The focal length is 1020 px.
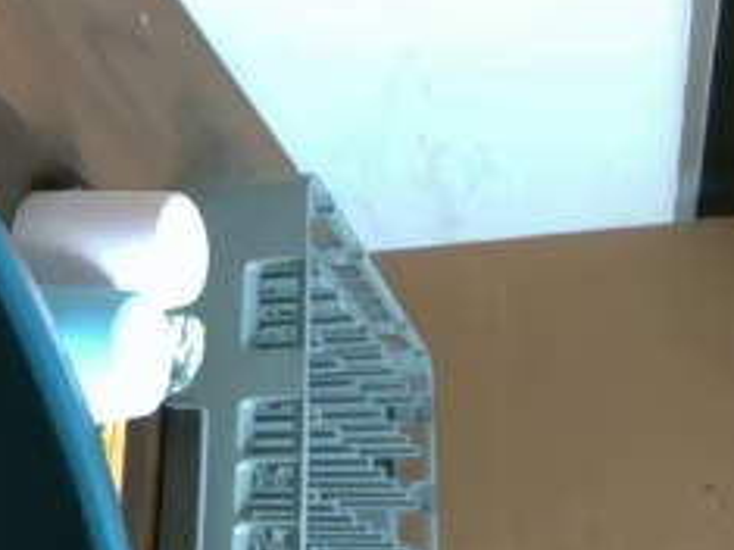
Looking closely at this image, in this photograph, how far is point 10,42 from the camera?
1.675 feet

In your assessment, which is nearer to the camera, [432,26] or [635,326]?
[432,26]

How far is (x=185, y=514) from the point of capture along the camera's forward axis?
24.82 inches

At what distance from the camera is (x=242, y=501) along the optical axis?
2.066ft

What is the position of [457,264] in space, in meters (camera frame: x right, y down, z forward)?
(0.102, -0.013, 1.274)

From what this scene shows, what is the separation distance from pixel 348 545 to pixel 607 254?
1.710 ft

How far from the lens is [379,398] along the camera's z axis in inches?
38.50

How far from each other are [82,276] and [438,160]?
23.99 inches

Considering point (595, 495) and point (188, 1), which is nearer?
point (188, 1)

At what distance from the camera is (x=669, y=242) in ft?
4.039

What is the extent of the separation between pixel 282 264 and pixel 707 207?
2.234ft

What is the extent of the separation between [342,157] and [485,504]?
0.425 meters

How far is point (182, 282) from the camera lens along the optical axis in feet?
1.638

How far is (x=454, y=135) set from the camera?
99.8 cm

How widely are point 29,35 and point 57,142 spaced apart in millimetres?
60

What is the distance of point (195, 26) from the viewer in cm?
78.0

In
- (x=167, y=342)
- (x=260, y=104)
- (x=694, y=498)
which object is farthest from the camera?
(x=694, y=498)

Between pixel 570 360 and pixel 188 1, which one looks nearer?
pixel 188 1

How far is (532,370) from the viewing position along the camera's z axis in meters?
1.213

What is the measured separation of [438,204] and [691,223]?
0.292m

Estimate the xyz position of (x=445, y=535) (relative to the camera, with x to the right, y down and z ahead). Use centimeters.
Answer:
(8.1, 29.0, 116.6)

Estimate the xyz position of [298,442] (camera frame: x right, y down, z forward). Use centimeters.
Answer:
(-4.4, 10.5, 64.2)

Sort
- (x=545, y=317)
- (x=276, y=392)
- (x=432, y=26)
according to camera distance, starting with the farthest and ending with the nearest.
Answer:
(x=545, y=317) → (x=432, y=26) → (x=276, y=392)
